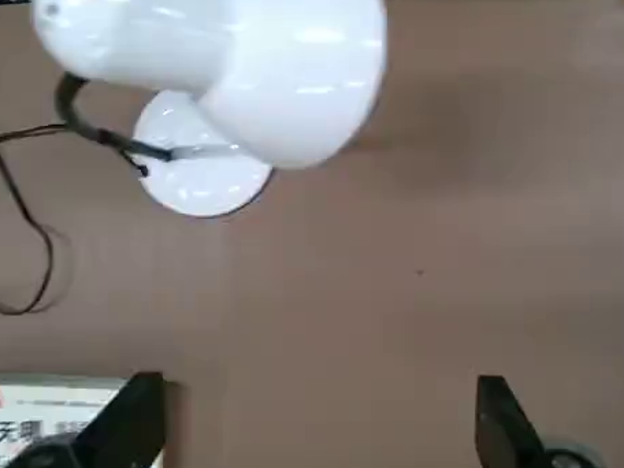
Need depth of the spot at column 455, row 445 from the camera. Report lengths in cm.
49.8 cm
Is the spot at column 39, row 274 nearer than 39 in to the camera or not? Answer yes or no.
Yes
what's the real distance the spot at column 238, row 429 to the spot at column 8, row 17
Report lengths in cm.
48.8 cm
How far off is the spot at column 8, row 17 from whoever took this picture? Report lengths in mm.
571 mm
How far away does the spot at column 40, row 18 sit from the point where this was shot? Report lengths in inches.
7.7 in
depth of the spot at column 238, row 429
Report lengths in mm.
525 mm
